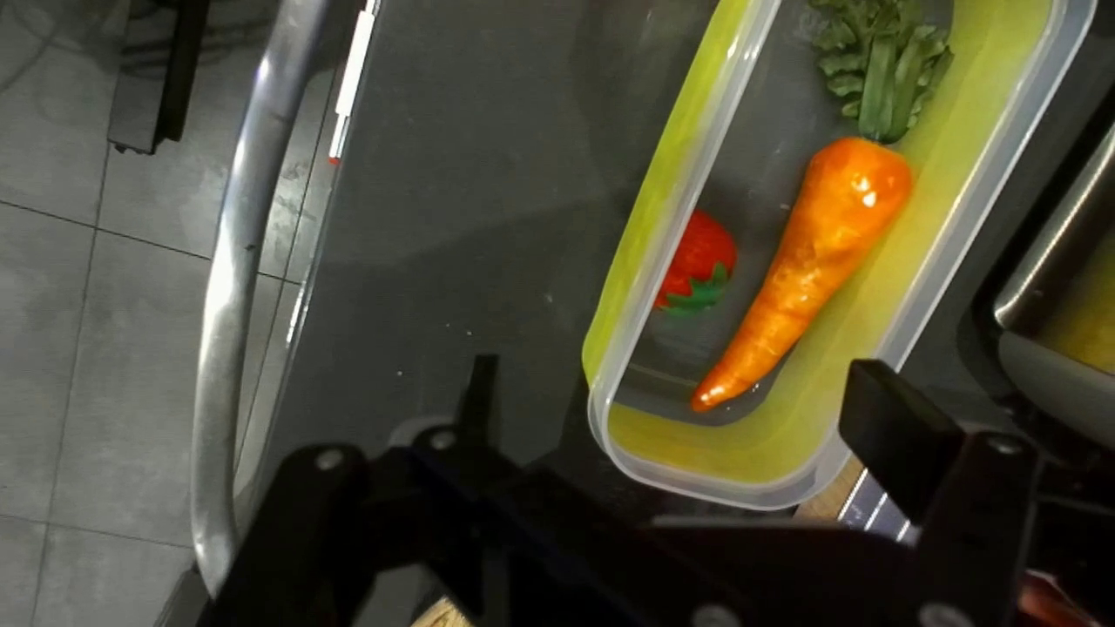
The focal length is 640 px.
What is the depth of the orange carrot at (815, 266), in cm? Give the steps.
Real size: about 11.1 cm
Edges: (760, 378), (876, 145)
Apparent size = sqrt((876 - 760)^2 + (378 - 145)^2) = 260 px
Distance from the camera = focal length * real size / apparent size = 640 * 11.1 / 260 = 27.3 cm
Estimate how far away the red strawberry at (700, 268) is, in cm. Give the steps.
Real size: about 3.9 cm
Edges: (682, 313), (719, 224)
Apparent size = sqrt((719 - 682)^2 + (313 - 224)^2) = 96 px
Distance from the camera = focal length * real size / apparent size = 640 * 3.9 / 96 = 26.0 cm
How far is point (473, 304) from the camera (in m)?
0.291
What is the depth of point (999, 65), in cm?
24.1
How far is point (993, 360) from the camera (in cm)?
34.6
